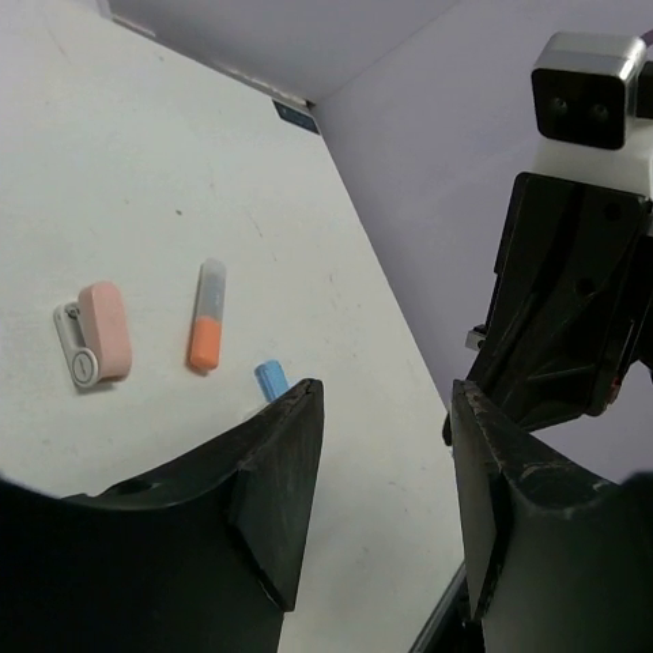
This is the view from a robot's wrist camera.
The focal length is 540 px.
from the fingertips, is the clip at [90, 323] under 20 cm away
Yes or no?
Answer: No.
